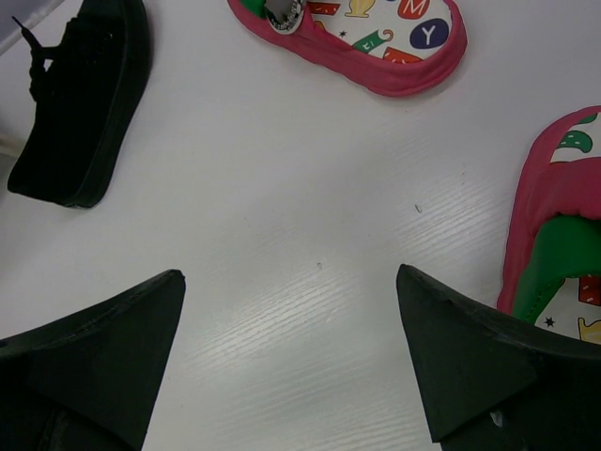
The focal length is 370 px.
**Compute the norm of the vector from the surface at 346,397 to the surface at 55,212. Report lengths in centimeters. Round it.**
38 cm

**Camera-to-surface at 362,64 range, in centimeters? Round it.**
29 cm

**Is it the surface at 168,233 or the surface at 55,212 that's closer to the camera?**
the surface at 168,233

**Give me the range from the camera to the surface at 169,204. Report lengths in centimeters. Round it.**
37 cm

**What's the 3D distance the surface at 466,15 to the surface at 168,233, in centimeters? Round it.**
33 cm

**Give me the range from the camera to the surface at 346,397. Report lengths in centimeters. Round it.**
29 cm

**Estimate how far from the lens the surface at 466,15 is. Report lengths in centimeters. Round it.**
30 cm

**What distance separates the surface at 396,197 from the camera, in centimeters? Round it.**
29 cm

